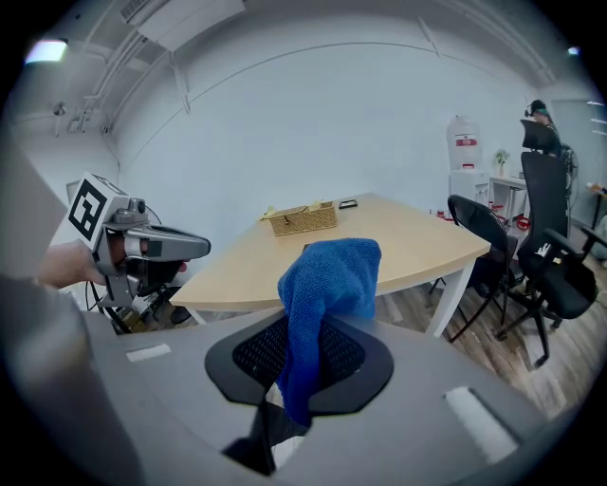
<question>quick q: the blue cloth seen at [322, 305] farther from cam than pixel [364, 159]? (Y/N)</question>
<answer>N.</answer>
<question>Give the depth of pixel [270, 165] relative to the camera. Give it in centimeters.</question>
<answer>Approximately 109.5 centimeters.</answer>
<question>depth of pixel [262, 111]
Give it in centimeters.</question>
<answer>Approximately 91.7 centimeters.</answer>
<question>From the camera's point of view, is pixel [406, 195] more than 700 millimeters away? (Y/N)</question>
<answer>Y.</answer>
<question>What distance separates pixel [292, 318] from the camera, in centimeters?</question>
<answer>Approximately 8.8 centimeters.</answer>
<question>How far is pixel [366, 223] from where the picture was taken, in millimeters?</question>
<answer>Approximately 544 millimeters.</answer>
